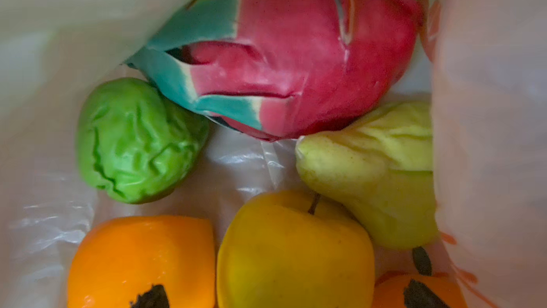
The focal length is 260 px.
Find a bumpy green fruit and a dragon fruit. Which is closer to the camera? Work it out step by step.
Bumpy green fruit: at (137, 140), depth ≈ 13.9 cm
Dragon fruit: at (287, 49), depth ≈ 11.0 cm
Depths: 11.0 < 13.9
Closer: dragon fruit
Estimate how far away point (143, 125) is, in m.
0.140
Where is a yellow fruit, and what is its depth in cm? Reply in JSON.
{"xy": [295, 244], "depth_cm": 10.9}
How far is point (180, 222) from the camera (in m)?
0.137
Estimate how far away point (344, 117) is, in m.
0.129
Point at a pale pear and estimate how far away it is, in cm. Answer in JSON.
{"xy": [368, 170], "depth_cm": 11.1}
